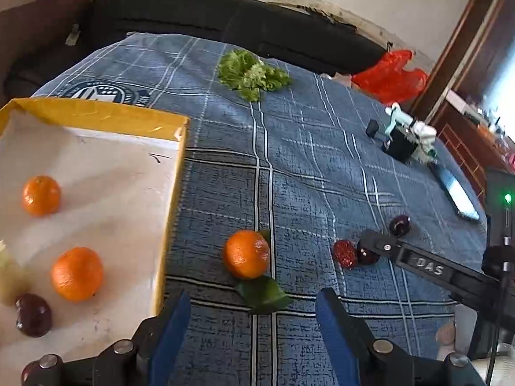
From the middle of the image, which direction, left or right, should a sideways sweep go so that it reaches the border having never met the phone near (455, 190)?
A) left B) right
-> A
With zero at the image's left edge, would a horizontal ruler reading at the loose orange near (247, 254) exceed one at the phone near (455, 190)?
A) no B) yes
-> A
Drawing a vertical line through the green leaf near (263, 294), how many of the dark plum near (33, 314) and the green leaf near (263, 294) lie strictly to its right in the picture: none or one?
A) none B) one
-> A
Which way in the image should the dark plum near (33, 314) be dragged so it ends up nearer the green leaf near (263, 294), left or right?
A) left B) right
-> B
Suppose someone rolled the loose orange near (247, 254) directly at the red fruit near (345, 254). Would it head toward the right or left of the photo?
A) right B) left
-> A
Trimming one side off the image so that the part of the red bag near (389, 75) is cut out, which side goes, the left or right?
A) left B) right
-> B
